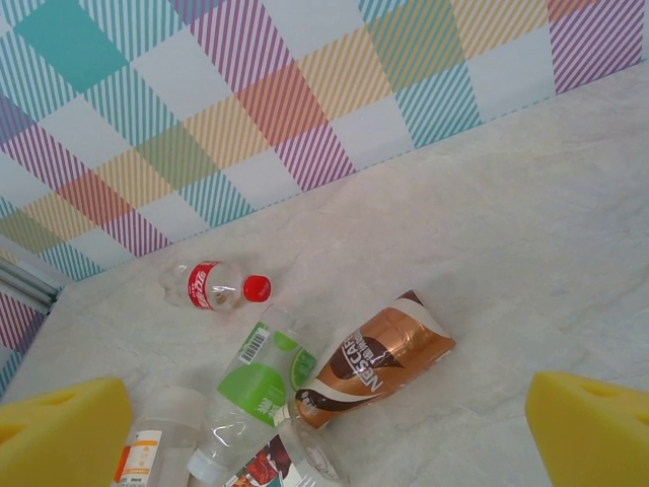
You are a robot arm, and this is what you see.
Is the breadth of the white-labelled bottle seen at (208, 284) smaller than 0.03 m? no
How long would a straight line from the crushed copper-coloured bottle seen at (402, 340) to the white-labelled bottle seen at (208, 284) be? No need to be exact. 0.25 m
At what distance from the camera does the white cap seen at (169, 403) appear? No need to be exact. 0.38 m
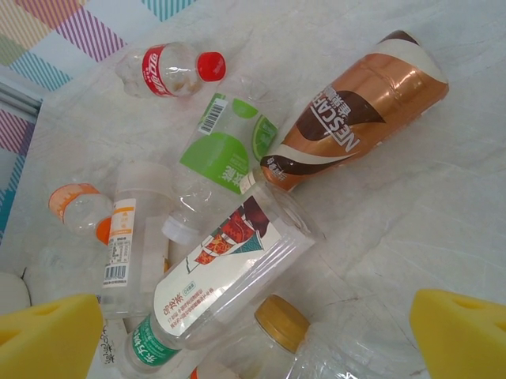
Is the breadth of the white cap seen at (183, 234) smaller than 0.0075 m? no
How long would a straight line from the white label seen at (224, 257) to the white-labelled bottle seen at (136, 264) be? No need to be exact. 0.12 m
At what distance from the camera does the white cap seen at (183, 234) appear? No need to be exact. 0.28 m
